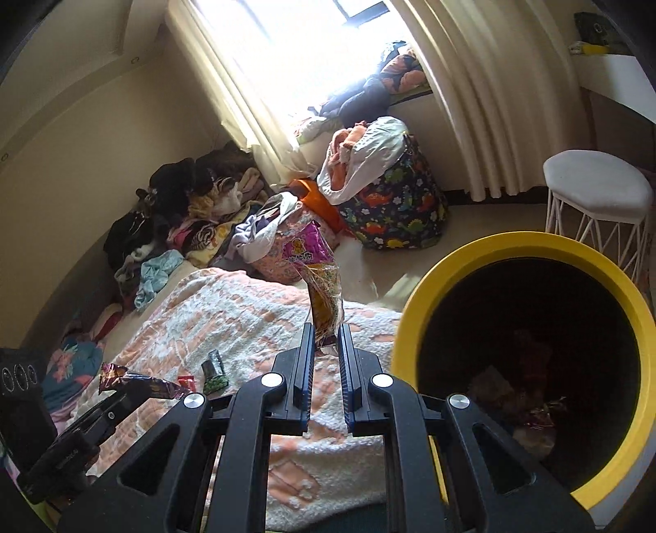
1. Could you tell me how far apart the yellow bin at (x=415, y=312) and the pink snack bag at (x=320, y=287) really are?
9.4 centimetres
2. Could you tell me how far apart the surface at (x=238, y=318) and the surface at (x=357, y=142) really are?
87.7 centimetres
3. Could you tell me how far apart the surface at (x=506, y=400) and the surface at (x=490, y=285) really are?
17.7 centimetres
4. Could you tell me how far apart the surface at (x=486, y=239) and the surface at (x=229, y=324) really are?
41.0 centimetres
